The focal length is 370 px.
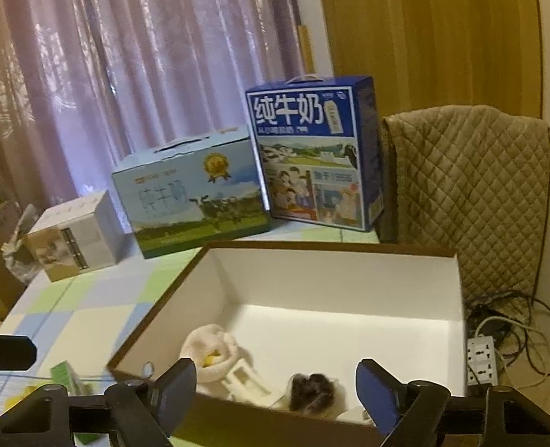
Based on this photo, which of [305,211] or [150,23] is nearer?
[305,211]

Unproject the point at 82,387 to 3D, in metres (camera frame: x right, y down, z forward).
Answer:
(-0.285, 0.230, 0.452)

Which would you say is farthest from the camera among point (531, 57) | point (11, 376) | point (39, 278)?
point (39, 278)

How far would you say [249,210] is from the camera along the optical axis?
2.387 ft

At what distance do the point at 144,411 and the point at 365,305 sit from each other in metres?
0.445

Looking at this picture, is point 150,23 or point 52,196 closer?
point 150,23

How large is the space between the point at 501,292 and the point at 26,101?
2.095 metres

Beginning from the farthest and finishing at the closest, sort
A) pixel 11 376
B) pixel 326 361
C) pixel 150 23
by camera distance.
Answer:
pixel 150 23
pixel 11 376
pixel 326 361

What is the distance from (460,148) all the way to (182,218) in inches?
23.12

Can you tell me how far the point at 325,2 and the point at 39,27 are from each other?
146.3cm

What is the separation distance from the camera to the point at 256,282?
533 mm

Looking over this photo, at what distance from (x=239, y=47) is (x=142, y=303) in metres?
1.188

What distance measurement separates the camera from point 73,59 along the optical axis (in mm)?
1408

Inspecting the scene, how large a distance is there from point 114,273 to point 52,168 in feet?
4.218

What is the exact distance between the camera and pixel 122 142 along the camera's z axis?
1.599 m

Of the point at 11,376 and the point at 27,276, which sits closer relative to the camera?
the point at 11,376

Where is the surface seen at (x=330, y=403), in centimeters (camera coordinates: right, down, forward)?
(5.8, 18.4, 35.0)

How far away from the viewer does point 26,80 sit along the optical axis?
1428 millimetres

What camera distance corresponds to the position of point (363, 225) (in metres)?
0.681

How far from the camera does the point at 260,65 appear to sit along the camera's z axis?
1451 millimetres

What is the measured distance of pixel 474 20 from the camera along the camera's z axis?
61.8 cm

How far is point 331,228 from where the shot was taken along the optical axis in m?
0.720

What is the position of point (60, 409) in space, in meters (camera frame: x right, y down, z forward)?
(-0.050, 0.041, 0.067)
